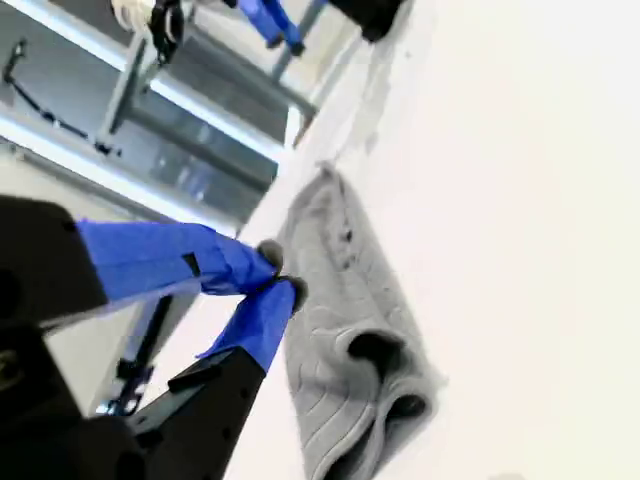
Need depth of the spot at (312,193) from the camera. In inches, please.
17.8 in
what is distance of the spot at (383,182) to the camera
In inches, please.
13.8 in
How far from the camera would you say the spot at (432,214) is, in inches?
10.9 in
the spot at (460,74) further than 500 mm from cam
no
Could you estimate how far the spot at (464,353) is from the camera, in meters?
0.207 m
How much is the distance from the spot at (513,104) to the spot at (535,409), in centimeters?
16.9 cm
